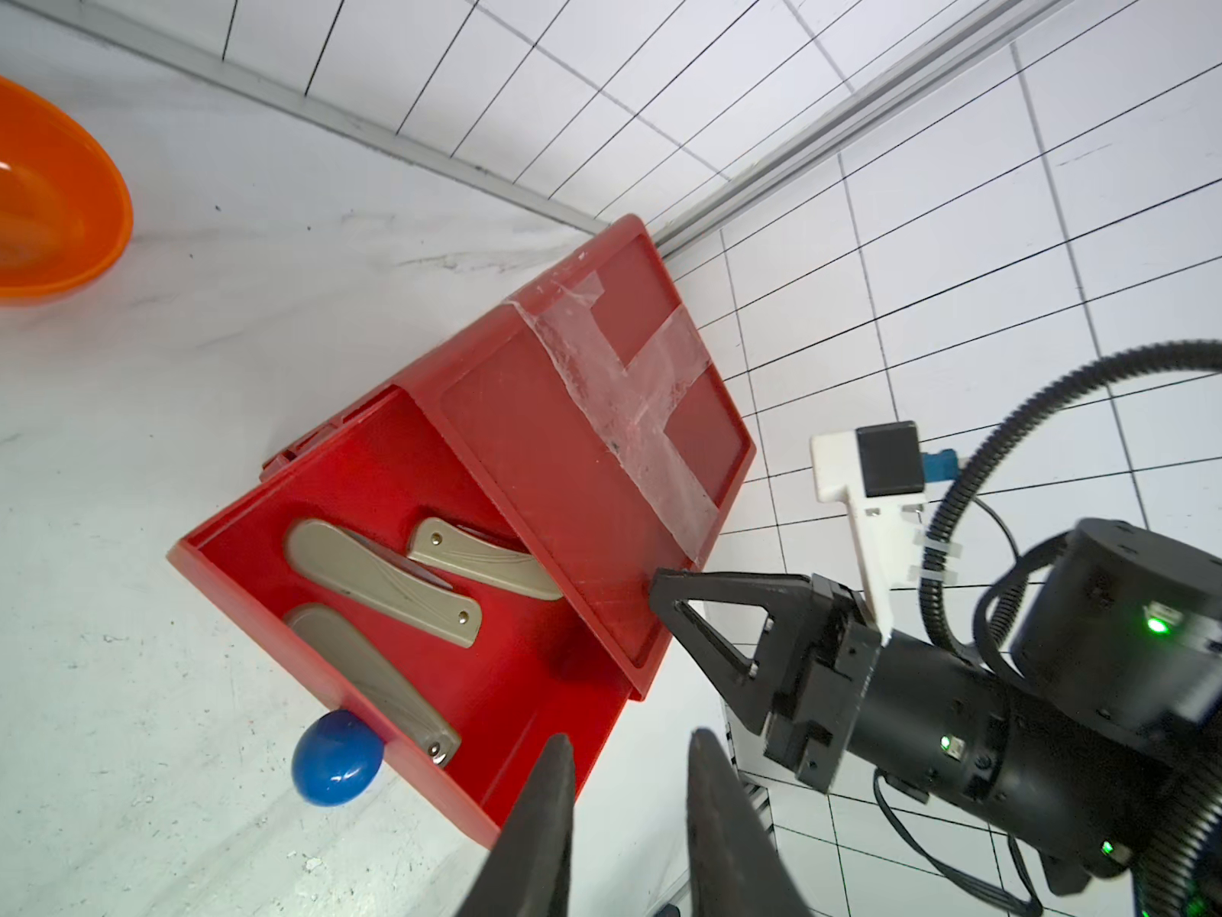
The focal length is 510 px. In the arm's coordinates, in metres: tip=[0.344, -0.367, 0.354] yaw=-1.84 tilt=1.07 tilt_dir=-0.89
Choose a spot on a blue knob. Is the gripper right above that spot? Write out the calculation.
Blue knob: at (335, 755)
Going straight down, the gripper lands at: (335, 699)
Offset right in the picture ≈ 0.004 m
Offset up in the picture ≈ -0.019 m
Picture right, in the arm's axes = (cos(yaw), sin(yaw)) = (cos(-1.84), sin(-1.84)) = (-0.266, -0.964)
Picture up, in the arm's axes = (-sin(yaw), cos(yaw)) = (0.964, -0.266)
Move = offset right × picture right + offset up × picture up = 0.004 × (-0.266, -0.964) + (-0.019) × (0.964, -0.266) = (-0.019, 0.001) m
Goal = tip + move = (0.344, -0.367) + (-0.019, 0.001) = (0.325, -0.366) m
Distance to move = √((-0.019)² + 0.001²) = 0.019 m
Lined up (within 0.02 m)? 0.019 < 0.02, so yes
